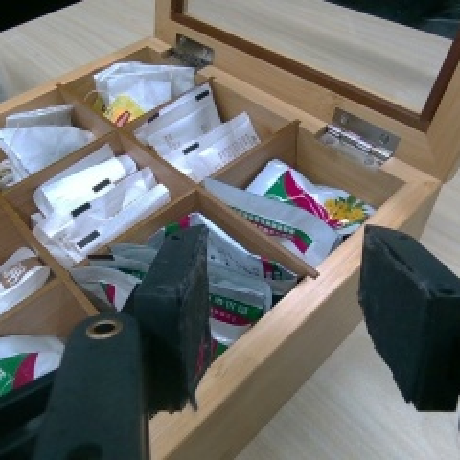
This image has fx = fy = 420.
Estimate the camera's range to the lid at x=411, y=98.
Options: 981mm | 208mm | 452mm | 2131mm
208mm
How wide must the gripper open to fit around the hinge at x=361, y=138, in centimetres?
1.9cm
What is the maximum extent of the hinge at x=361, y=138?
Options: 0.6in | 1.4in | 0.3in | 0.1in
1.4in
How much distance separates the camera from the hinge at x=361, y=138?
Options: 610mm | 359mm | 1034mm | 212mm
212mm
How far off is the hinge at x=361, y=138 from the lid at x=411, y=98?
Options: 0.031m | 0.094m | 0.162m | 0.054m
0.031m
